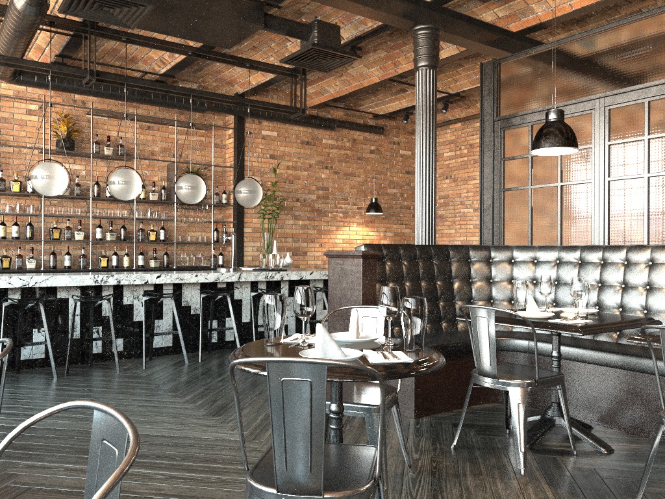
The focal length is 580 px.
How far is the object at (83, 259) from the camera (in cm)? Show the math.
Opposite edges: (82, 247), (84, 269)
Actual size ≈ 28.8 cm
Size in the image = √((84 - 82)² + (269 - 247)²) = 22 px
Distance = focal length × actual size / size in the image = 580 × 28.8 / 22 = 759.3 cm
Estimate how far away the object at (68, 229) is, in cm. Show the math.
Opposite edges: (68, 218), (68, 240)
Actual size ≈ 28.4 cm
Size in the image = 240 - 218 = 22 px
Distance = focal length × actual size / size in the image = 580 × 28.4 / 22 = 748.7 cm
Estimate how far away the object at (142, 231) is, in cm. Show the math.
Opposite edges: (141, 221), (141, 242)
Actual size ≈ 28.2 cm
Size in the image = 242 - 221 = 21 px
Distance = focal length × actual size / size in the image = 580 × 28.2 / 21 = 778.9 cm
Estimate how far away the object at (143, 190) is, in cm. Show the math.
Opposite edges: (144, 182), (144, 199)
Actual size ≈ 23.9 cm
Size in the image = 199 - 182 = 17 px
Distance = focal length × actual size / size in the image = 580 × 23.9 / 17 = 815.4 cm
